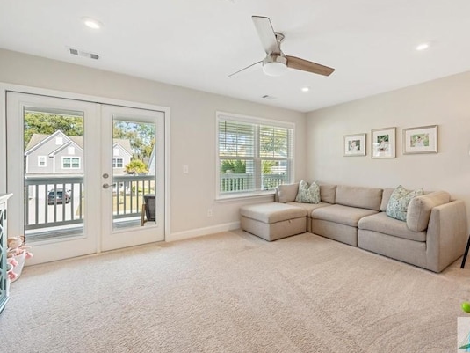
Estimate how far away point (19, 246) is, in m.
2.51
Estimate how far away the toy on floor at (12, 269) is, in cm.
227.7
